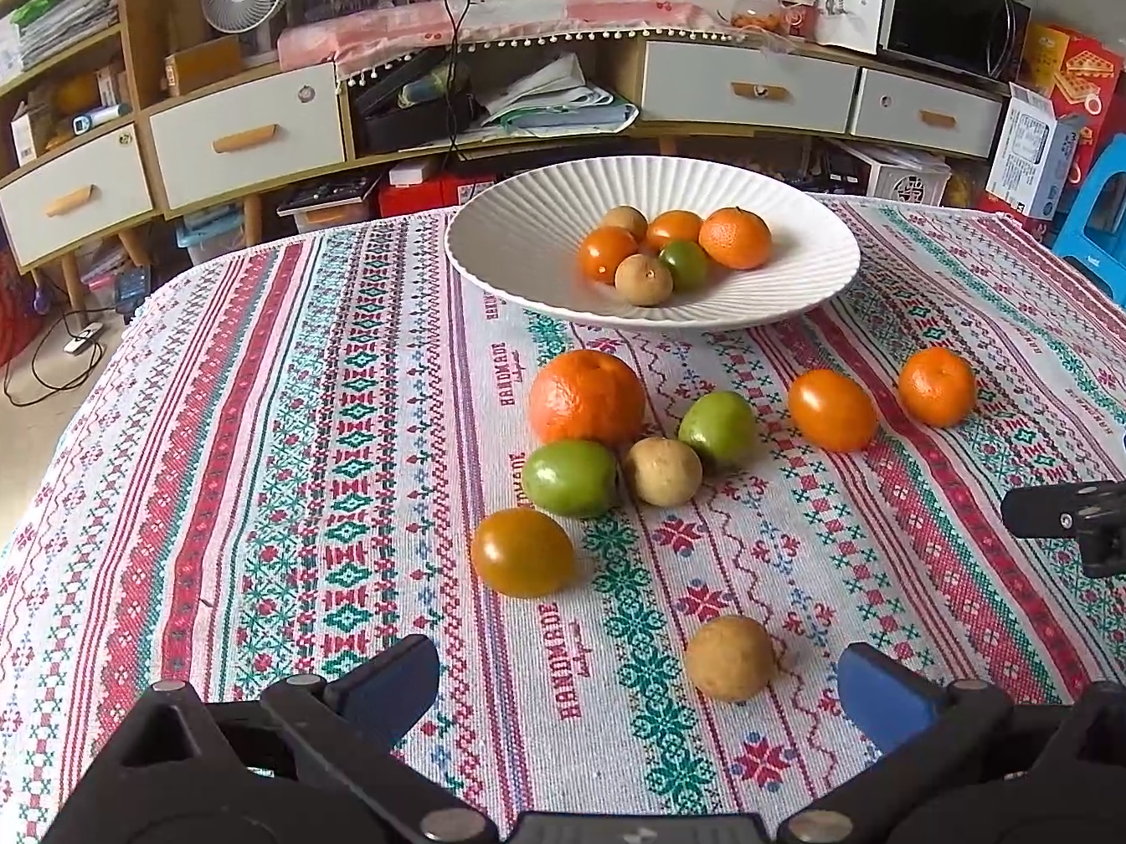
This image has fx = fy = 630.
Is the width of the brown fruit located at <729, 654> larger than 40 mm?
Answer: No.
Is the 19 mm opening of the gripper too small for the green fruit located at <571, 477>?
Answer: Yes.
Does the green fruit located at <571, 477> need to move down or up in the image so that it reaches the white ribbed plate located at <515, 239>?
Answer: Up.
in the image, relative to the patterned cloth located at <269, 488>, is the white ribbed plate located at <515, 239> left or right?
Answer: Right.
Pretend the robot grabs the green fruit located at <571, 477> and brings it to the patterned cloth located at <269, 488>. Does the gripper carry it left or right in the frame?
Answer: Left.
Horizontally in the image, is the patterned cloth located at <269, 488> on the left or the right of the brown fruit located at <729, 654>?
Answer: Left.
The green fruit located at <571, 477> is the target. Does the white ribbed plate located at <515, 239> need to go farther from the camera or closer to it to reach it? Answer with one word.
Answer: Closer.
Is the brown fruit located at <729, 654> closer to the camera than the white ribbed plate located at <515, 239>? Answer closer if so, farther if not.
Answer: Closer.
